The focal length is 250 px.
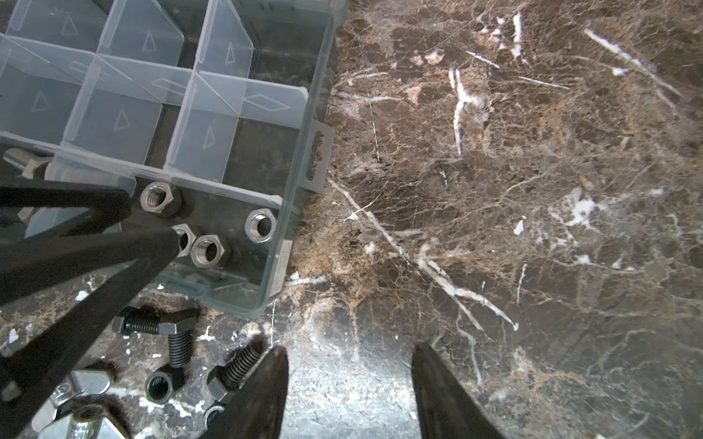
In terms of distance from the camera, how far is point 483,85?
203mm

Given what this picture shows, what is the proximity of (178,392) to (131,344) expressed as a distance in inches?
2.08

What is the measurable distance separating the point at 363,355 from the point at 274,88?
0.18 metres

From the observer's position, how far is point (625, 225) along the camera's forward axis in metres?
0.18

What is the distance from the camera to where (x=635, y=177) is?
185mm

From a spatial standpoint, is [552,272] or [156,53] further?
[156,53]

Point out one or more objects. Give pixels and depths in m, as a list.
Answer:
- black nut (159,386): 0.182 m
- brown marble worktop (533,190): 0.189 m

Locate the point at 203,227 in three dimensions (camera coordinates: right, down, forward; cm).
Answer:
(-12.1, 0.8, 20.2)

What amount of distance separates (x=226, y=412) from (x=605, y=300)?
0.790ft

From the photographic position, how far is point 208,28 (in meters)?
0.16

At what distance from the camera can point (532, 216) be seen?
187mm

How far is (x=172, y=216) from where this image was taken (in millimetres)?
204

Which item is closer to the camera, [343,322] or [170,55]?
[343,322]

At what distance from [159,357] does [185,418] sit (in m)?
0.05

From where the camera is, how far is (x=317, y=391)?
18.0cm

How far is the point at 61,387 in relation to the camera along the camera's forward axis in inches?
6.96

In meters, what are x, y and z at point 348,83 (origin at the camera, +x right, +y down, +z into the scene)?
(-0.003, -0.107, 0.212)
